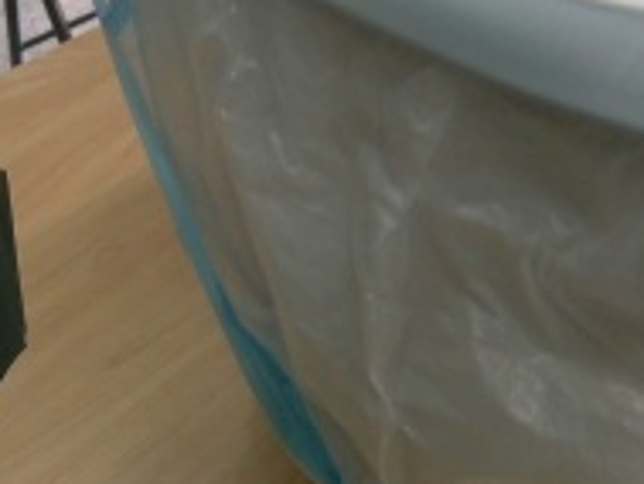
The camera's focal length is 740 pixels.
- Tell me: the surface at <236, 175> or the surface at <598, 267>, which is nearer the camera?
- The surface at <598, 267>
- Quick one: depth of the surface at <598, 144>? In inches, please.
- 4.4 inches
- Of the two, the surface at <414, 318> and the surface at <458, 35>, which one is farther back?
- The surface at <414, 318>
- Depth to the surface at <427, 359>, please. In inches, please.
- 6.1 inches
